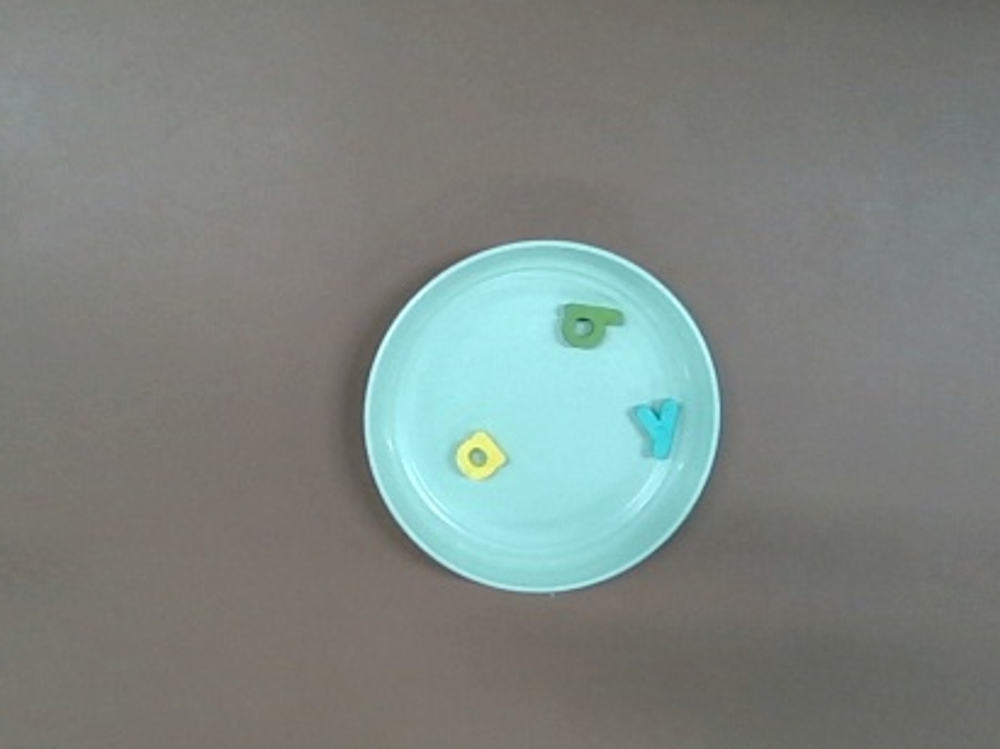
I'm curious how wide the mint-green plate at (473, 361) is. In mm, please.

Close to 198 millimeters.

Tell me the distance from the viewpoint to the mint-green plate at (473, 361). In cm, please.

Roughly 54.0 centimeters from the viewpoint.

